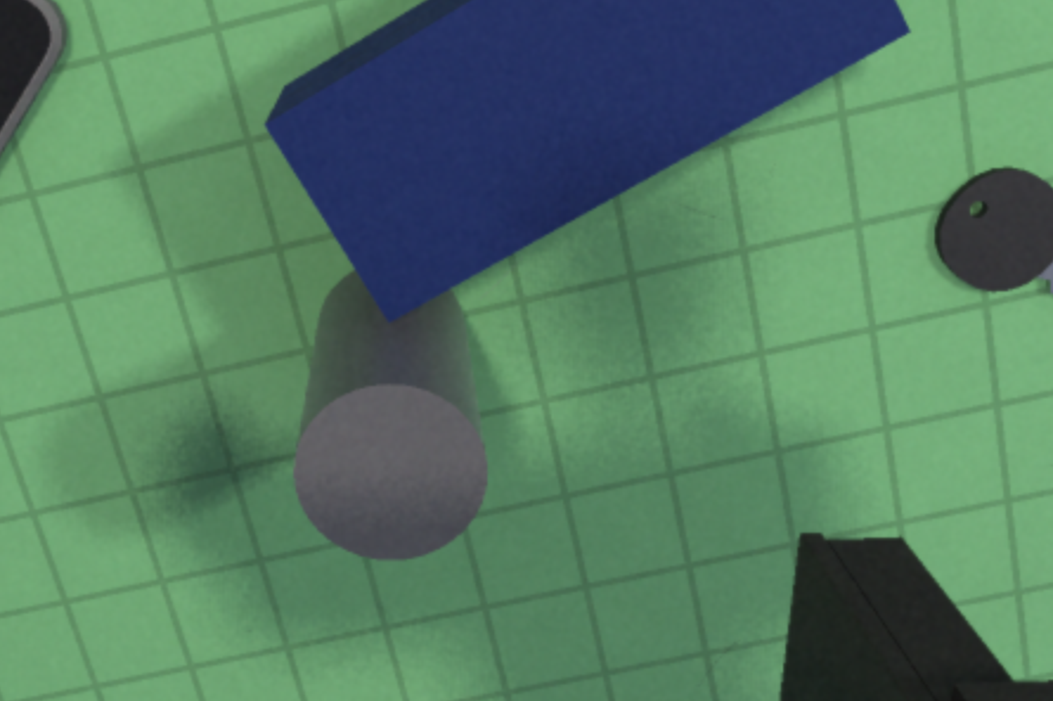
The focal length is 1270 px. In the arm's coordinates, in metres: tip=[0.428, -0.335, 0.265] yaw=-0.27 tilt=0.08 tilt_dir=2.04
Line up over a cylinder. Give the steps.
Cylinder: pixel (389, 427)
Going straight down, the gripper lands at: (341, 205)
Offset right in the image ≈ 0.011 m
Offset up in the image ≈ -0.022 m
Image right, in the arm's axes = (cos(yaw), sin(yaw)) = (cos(-0.27), sin(-0.27)) = (0.964, -0.267)
Image up, in the arm's axes = (-sin(yaw), cos(yaw)) = (0.267, 0.964)
Move = offset right * image right + offset up * image up = 0.011 * (0.964, -0.267) + (-0.022) * (0.267, 0.964) = (0.005, -0.024) m
Target = tip + move = (0.428, -0.335) + (0.005, -0.024) = (0.433, -0.359) m
Length of the move = sqrt(0.005^2 + (-0.024)^2) = 0.025 m
Lined up to begin with (within 0.02 m)? 0.025 >= 0.02, so no
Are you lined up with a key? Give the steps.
Key: pixel (1016, 240)
Going straight down, the gripper lands at: (341, 205)
Offset right in the image ≈ 0.154 m
Offset up in the image ≈ -0.009 m
Image right, in the arm's axes = (cos(yaw), sin(yaw)) = (cos(-0.27), sin(-0.27)) = (0.964, -0.267)
Image up, in the arm's axes = (-sin(yaw), cos(yaw)) = (0.267, 0.964)
Move = offset right * image right + offset up * image up = 0.154 * (0.964, -0.267) + (-0.009) * (0.267, 0.964) = (0.146, -0.050) m
Target = tip + move = (0.428, -0.335) + (0.146, -0.050) = (0.574, -0.385) m
Length of the move = sqrt(0.146^2 + (-0.050)^2) = 0.154 m
Lined up (within 0.02 m)? 0.154 >= 0.02, so no
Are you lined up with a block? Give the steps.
Block: pixel (588, 58)
Going straight down, the gripper lands at: (341, 205)
Offset right in the image ≈ 0.048 m
Offset up in the image ≈ 0.039 m
Image right, in the arm's axes = (cos(yaw), sin(yaw)) = (cos(-0.27), sin(-0.27)) = (0.964, -0.267)
Image up, in the arm's axes = (-sin(yaw), cos(yaw)) = (0.267, 0.964)
Move = offset right * image right + offset up * image up = 0.048 * (0.964, -0.267) + 0.039 * (0.267, 0.964) = (0.057, 0.025) m
Target = tip + move = (0.428, -0.335) + (0.057, 0.025) = (0.485, -0.310) m
Length of the move = sqrt(0.057^2 + 0.025^2) = 0.062 m
Lined up (within 0.02 m)? 0.062 >= 0.02, so no
